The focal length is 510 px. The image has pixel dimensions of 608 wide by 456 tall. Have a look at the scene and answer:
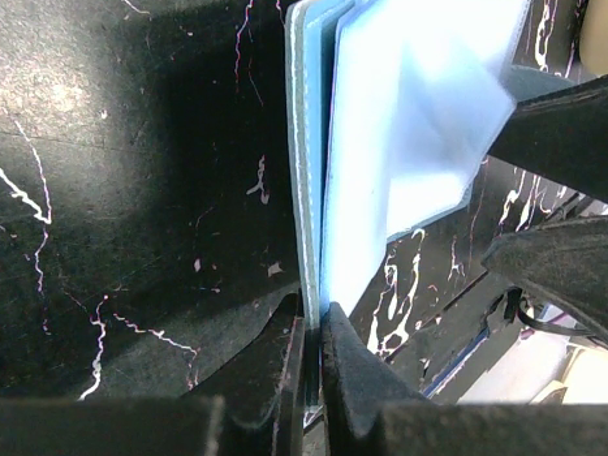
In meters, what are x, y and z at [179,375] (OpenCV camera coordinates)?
(-0.039, 0.047, 0.161)

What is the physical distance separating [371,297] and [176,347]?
0.107 m

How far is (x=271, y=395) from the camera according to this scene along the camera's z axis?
0.261 feet

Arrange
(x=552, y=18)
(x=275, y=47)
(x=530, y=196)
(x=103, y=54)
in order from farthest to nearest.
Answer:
(x=530, y=196) > (x=552, y=18) > (x=275, y=47) > (x=103, y=54)

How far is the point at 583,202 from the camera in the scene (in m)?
0.475

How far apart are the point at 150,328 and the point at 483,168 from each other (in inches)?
8.05

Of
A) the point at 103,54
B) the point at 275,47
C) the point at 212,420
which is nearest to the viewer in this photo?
the point at 212,420

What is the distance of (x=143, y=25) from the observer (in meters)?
0.113

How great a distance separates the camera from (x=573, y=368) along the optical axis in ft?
2.589

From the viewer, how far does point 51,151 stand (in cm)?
10.9

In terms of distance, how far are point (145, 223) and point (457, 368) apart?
306 mm

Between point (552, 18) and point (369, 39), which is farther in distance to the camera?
point (552, 18)

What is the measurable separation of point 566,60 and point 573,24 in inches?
0.85

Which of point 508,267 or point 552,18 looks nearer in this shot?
point 508,267

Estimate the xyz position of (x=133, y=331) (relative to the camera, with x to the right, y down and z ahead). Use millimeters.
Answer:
(-47, 29, 141)

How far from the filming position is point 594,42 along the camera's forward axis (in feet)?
1.004

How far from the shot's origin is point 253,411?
7.2 cm

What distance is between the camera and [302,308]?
135 millimetres

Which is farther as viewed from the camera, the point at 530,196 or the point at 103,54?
the point at 530,196

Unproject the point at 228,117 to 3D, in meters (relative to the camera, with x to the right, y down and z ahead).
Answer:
(-0.020, -0.030, 0.139)

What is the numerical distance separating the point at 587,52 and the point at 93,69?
1.023 feet

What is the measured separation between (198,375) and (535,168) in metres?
0.151

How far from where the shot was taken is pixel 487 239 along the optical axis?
1.060ft
